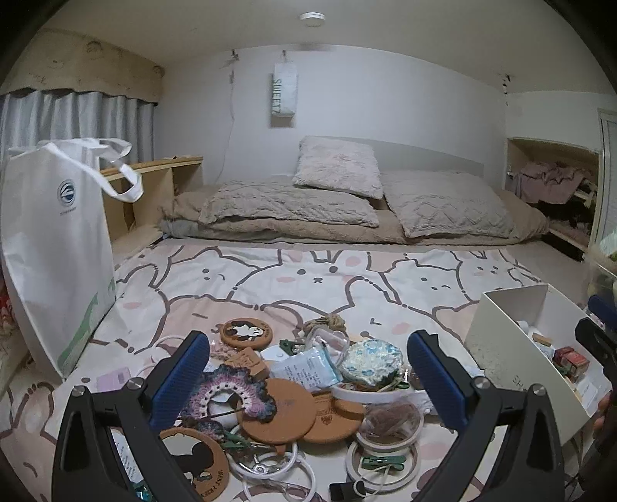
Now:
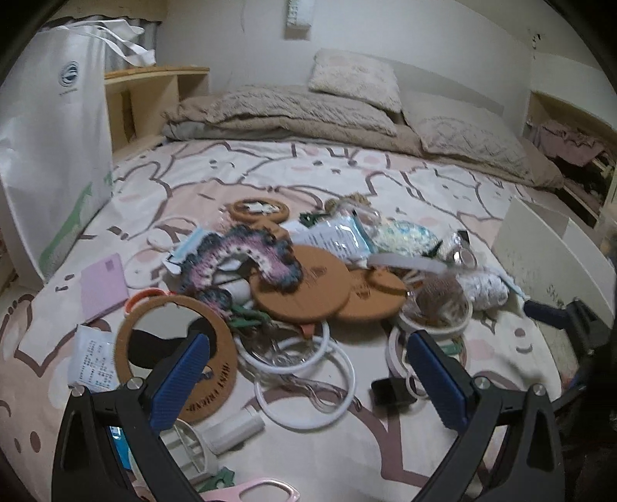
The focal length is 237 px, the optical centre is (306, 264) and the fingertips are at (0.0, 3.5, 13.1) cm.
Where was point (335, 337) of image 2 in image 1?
[304, 451]
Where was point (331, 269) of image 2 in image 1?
[300, 401]
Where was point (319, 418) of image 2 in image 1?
out of view
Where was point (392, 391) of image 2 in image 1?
[341, 493]
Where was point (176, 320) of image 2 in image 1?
[183, 443]
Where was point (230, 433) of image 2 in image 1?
out of view
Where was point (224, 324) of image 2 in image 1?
[217, 445]
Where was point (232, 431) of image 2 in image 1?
out of view
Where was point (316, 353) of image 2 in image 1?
[288, 463]
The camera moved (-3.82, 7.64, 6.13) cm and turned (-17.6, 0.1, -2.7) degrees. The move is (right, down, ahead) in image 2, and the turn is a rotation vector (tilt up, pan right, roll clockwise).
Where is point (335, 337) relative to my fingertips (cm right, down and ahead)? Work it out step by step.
Match in image 1: (304, 451)
Lens distortion: too large to triangulate
Depth ≈ 21.2 cm
Right of the camera ≈ 2.7 cm
Down from the camera ≈ 6.7 cm
Offset = (right, down, depth) - fingertips = (2.7, 6.7, 21.2) - (0.0, 3.5, 13.1) = (2.7, 3.2, 8.1) cm
Between the fingers? no
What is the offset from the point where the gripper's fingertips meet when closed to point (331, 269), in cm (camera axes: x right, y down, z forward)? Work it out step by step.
Match in image 1: (300, 401)
Lens distortion: too large to triangulate
Depth ≈ 23.3 cm
Right of the camera = (x - centre x) × depth / focal length = (331 - 306) × 23.3 / 237 = 2.5 cm
Down from the camera = (y - centre y) × depth / focal length = (269 - 264) × 23.3 / 237 = 0.5 cm
Offset = (right, down, depth) - fingertips = (2.5, 0.5, 23.3) - (0.0, 3.5, 13.1) = (2.5, -3.0, 10.2) cm
Between the fingers? no
